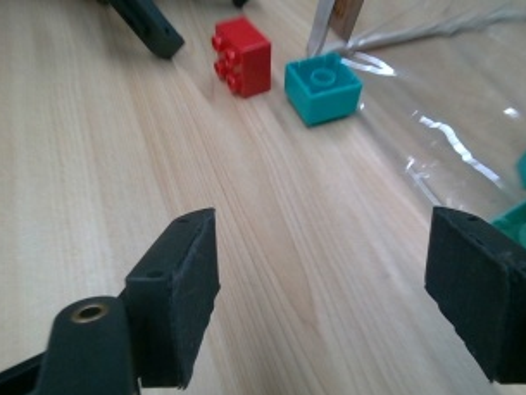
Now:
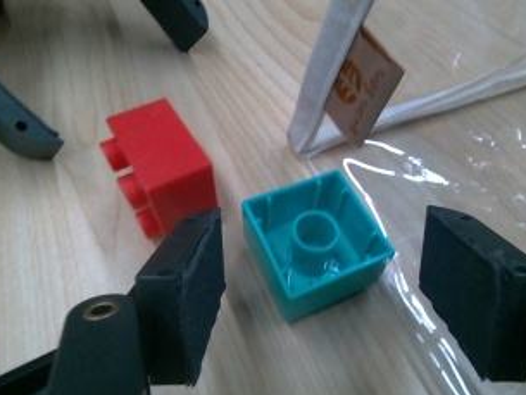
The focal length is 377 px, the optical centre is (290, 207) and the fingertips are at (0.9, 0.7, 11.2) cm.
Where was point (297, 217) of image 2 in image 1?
[314, 68]
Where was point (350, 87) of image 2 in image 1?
[342, 6]
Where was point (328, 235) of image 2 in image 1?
[330, 77]
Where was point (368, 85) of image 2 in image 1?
[349, 3]
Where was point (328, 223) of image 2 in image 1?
[330, 73]
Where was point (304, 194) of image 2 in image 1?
[317, 62]
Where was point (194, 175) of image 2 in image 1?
[262, 46]
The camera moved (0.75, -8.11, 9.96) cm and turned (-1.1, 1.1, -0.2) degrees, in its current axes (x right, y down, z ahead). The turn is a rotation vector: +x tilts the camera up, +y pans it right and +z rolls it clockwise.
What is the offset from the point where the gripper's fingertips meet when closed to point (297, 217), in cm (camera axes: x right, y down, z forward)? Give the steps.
In image 1: (314, 68)
Lens distortion: small
With the camera's turn undone = (314, 68) rotated by (1.1, -1.1, 0.2) degrees = (307, 60)
Shift in y = 60 − 217 = -157 px
Pixels from centre = 60 − 207 = -147 px
Depth = (focal length × move down − pixels from centre × move ahead) ÷ shift = (377 × (-8.11) − (-147) × 9.96) ÷ (-157) = (-3057.47 − (-1464.12)) ÷ (-157) = -1593.35 ÷ (-157) = 10.1 cm
Right of the camera = (x − centre x) × depth ÷ focal length = (297 − 290) × 10.1 ÷ 377 = 0.2 cm
Down from the camera = (y − centre y) × depth ÷ focal length = (217 − 207) × 10.1 ÷ 377 = 0.3 cm
From the fingertips = (right, down, depth) − fingertips = (0.2, 0.3, 10.1) − (0.9, 0.7, 11.2) = (-0.7, -0.4, -1.1) cm
Between the fingers? yes
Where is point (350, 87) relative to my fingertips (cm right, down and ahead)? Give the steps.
In image 1: (342, 6)
Lens distortion: small
With the camera's turn undone = (342, 6) rotated by (1.1, -1.1, 0.2) degrees = (336, -3)
Shift in y = -3 − 87 = -90 px
Pixels from centre = -3 − 207 = -210 px
Depth = (focal length × move down − pixels from centre × move ahead) ÷ shift = (377 × (-8.11) − (-210) × 9.96) ÷ (-90) = (-3057.47 − (-2091.6)) ÷ (-90) = -965.87 ÷ (-90) = 10.7 cm
Right of the camera = (x − centre x) × depth ÷ focal length = (350 − 290) × 10.7 ÷ 377 = 1.7 cm
Down from the camera = (y − centre y) × depth ÷ focal length = (87 − 207) × 10.7 ÷ 377 = -3.4 cm
From the fingertips = (right, down, depth) − fingertips = (1.7, -3.4, 10.7) − (0.9, 0.7, 11.2) = (0.8, -4.1, -0.5) cm
Between the fingers? no
